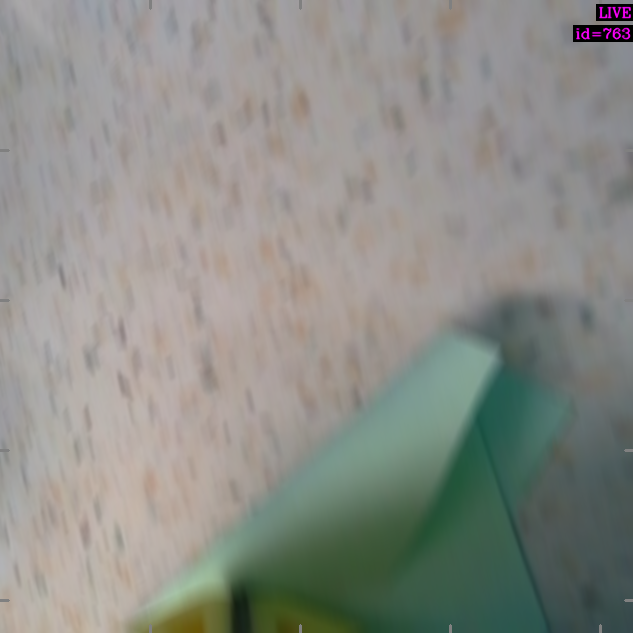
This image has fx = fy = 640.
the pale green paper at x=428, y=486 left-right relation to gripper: right
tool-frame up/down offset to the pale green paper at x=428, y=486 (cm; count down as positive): -2.7
